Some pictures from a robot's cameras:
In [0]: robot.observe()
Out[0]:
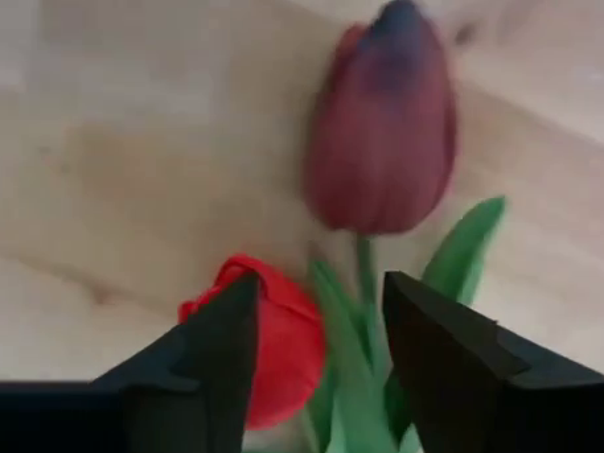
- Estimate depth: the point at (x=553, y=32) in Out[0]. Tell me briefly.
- 10.4 centimeters from the camera.
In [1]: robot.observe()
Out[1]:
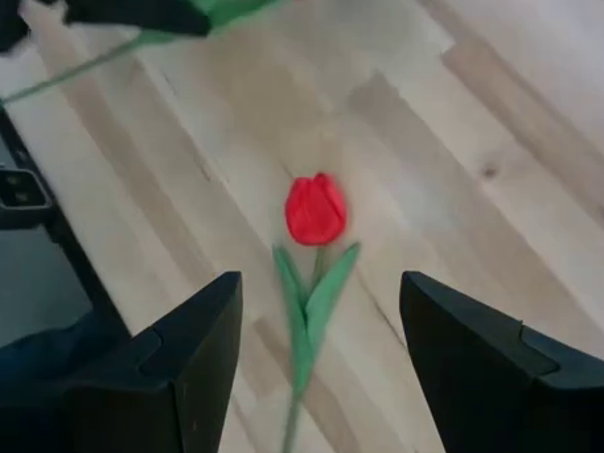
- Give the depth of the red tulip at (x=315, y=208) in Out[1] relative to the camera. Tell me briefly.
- It's roughly 27.2 centimeters from the lens.
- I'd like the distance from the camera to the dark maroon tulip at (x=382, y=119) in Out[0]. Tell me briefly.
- I'd say 9.2 centimeters.
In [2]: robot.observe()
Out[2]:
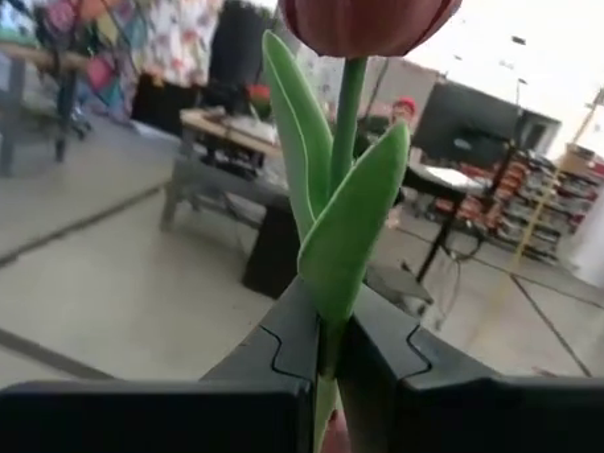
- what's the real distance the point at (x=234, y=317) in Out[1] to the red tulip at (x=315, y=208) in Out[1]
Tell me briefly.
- Around 18.6 centimeters.
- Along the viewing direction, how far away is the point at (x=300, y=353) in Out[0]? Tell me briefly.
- Roughly 11.9 centimeters from the viewpoint.
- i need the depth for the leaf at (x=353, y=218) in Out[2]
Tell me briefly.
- 8.5 centimeters from the camera.
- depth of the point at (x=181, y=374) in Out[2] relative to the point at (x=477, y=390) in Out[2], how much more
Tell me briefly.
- 181.5 centimeters behind.
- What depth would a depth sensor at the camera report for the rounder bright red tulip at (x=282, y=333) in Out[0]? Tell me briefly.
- About 11.6 centimeters from the camera.
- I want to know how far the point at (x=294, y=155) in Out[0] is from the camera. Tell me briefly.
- Looks like 11.4 centimeters.
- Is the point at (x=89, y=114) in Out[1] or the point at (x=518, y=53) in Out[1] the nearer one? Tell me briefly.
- It's the point at (x=518, y=53) in Out[1].
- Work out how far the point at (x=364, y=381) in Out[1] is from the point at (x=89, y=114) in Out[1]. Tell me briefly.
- Looks like 31.3 centimeters.
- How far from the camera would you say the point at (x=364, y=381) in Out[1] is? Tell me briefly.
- Depth: 28.3 centimeters.
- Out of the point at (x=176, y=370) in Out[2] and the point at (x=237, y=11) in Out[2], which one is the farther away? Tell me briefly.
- The more distant is the point at (x=237, y=11) in Out[2].
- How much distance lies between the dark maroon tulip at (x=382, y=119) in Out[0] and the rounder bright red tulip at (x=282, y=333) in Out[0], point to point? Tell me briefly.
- About 6.2 centimeters apart.
